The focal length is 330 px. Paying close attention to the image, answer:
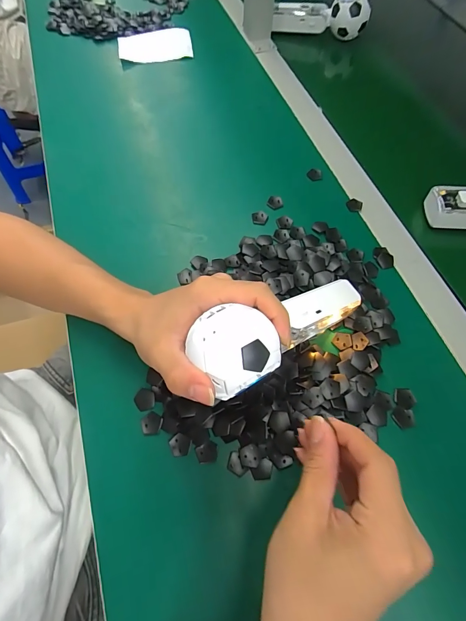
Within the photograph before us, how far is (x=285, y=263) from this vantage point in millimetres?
358

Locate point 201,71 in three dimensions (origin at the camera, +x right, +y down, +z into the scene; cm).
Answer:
(-4.9, -37.7, 51.8)

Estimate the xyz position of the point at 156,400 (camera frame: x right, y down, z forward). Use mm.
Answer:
(-70, 82, 297)

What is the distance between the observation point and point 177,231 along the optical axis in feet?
1.257

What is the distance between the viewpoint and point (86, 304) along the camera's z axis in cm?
27.9

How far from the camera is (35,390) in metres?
0.456

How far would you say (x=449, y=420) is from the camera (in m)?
0.287

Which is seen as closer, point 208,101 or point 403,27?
point 208,101

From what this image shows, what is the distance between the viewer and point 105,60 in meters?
0.532

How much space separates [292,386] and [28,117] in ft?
4.979

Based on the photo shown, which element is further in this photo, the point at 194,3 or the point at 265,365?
the point at 194,3

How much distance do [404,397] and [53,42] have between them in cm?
75.3

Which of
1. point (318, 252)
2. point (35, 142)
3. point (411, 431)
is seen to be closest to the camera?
point (411, 431)

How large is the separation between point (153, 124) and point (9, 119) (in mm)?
1233

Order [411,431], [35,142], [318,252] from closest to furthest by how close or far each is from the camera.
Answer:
1. [411,431]
2. [318,252]
3. [35,142]

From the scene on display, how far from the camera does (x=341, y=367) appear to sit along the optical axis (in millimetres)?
303

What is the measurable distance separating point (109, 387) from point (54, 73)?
1.743 feet

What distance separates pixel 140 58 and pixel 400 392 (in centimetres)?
61.6

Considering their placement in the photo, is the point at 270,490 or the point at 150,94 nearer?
the point at 270,490

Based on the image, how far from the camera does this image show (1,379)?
426 millimetres

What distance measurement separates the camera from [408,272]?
0.383m

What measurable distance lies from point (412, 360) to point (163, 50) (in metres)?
0.597

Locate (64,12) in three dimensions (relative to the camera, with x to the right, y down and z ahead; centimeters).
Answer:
(-30.1, -53.2, 58.7)
